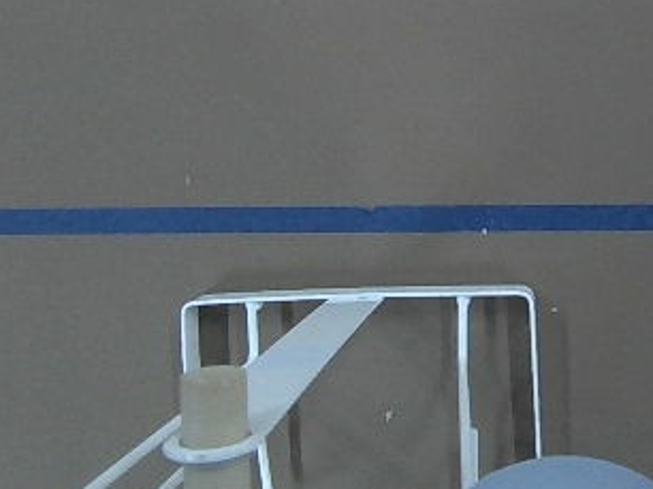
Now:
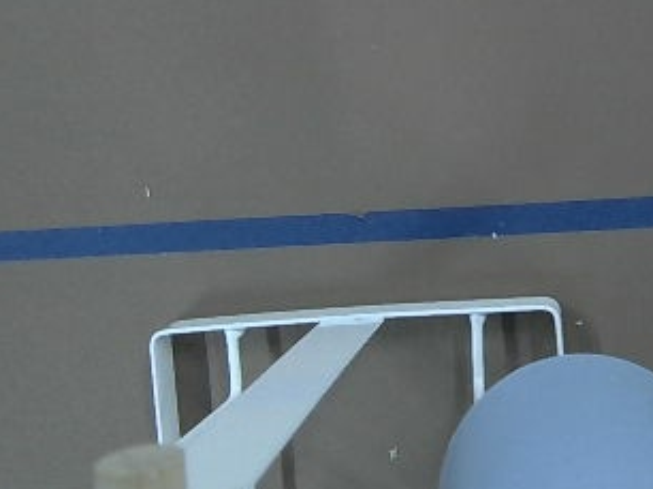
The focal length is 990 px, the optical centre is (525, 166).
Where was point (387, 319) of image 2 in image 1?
[386, 298]
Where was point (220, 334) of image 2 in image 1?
[241, 306]
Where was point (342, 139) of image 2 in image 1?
[355, 143]
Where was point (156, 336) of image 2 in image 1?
[186, 306]
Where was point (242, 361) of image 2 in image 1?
[260, 331]
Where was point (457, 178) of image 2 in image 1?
[453, 181]
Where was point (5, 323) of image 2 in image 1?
[53, 290]
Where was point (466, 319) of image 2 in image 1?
[454, 301]
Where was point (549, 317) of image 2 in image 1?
[525, 302]
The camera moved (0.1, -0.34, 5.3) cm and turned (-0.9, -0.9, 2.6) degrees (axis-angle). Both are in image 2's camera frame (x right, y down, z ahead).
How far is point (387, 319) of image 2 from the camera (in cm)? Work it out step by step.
Same point in image 1: (386, 298)
Lens distortion: small
With the camera's turn undone = (386, 298) rotated by (0.9, 0.9, -2.6) degrees = (408, 288)
Parallax in y = 288 − 319 = -31 px
Pixels from centre = 288 − 166 = 122 px
Depth = (focal length × move down − pixels from centre × move ahead) / parallax = (990 × (-0.34) − 122 × 5.3) / (-31) = (-336.6 − 646.6) / (-31) = -983.2 / (-31) = 31.7 cm
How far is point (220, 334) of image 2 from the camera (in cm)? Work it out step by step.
Same point in image 1: (241, 306)
Lens distortion: small
With the camera's turn undone = (241, 306) rotated by (0.9, 0.9, -2.6) degrees = (265, 302)
Parallax in x = 265 − 220 = 45 px
Pixels from centre = 265 − 525 = -260 px
Depth = (focal length × move right − pixels from centre × move ahead) / parallax = (990 × 0.1 − (-260) × 5.3) / 45 = (99 − (-1378)) / 45 = 1477 / 45 = 32.8 cm
